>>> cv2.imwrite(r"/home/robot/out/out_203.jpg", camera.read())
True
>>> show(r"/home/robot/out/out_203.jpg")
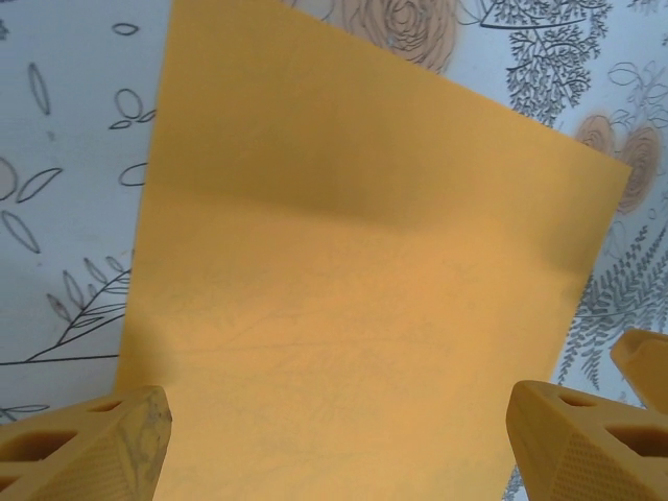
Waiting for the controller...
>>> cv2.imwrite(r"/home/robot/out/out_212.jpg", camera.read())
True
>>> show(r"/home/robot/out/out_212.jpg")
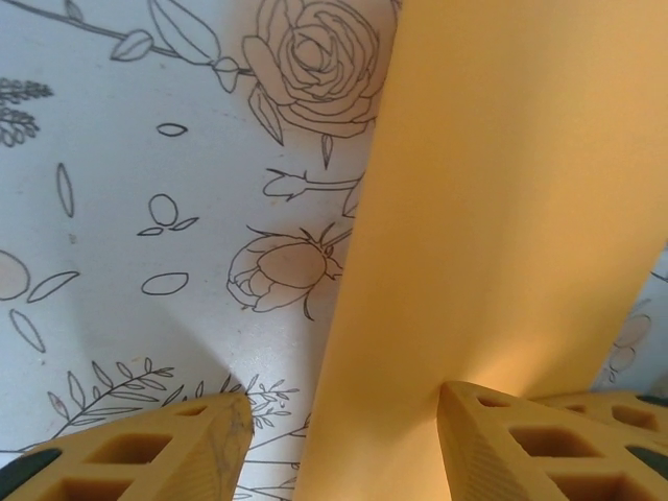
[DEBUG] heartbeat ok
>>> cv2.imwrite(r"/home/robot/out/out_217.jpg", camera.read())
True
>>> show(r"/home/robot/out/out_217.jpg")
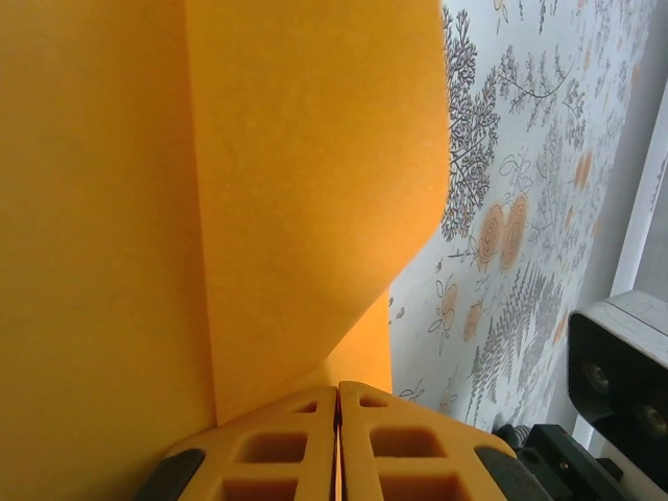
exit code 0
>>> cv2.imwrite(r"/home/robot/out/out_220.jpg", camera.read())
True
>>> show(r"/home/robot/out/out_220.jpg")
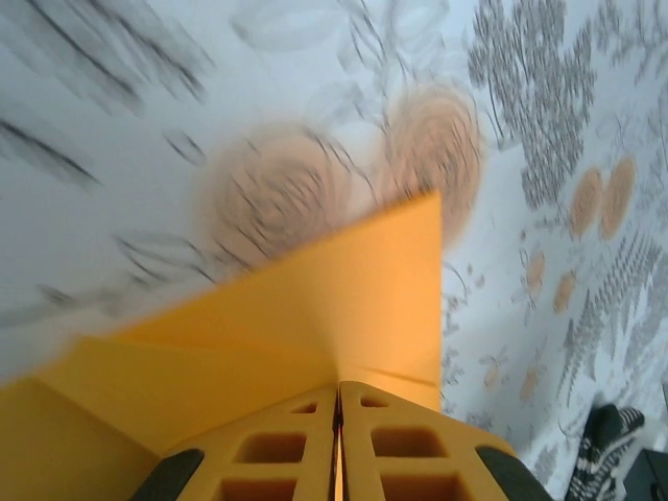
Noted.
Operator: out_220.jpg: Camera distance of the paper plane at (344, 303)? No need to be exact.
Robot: Around 3 inches
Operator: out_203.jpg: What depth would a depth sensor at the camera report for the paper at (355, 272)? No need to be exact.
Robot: Around 5 inches
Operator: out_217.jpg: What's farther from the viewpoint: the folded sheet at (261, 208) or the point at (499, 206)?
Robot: The point at (499, 206)
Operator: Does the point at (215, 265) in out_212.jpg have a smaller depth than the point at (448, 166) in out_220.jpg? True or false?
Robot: True
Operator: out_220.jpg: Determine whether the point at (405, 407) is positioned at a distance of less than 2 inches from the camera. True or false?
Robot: False
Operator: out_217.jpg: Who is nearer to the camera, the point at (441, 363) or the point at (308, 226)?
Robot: The point at (308, 226)
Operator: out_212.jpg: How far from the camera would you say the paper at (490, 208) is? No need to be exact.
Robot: Around 3 inches
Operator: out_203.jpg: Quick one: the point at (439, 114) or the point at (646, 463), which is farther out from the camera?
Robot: The point at (439, 114)
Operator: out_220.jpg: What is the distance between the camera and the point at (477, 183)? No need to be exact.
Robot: Around 4 inches
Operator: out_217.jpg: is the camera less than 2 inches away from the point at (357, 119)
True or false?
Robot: False
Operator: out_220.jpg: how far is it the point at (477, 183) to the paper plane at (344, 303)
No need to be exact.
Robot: Around 2 inches
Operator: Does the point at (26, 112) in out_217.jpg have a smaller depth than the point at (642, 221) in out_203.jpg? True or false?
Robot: True
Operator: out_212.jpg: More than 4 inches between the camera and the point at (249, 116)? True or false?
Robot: False
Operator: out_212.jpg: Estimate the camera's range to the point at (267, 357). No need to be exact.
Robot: Around 3 inches
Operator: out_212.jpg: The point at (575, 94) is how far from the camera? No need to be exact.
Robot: Around 3 inches
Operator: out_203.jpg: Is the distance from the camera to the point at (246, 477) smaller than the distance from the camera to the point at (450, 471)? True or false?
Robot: True
